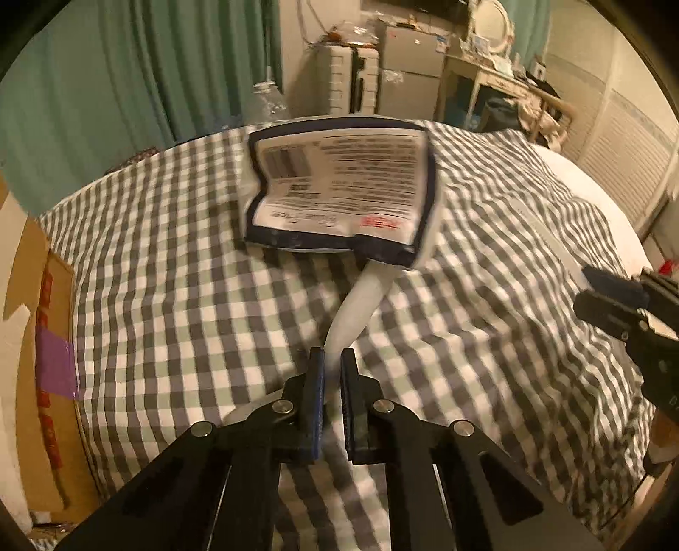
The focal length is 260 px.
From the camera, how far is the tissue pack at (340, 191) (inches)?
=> 5.2 inches
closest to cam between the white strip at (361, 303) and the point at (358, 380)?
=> The point at (358, 380)
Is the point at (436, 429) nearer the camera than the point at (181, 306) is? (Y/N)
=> Y
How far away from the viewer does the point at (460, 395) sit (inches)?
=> 4.7 inches
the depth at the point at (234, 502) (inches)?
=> 1.6 inches
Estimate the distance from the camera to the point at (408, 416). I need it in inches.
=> 2.8 inches
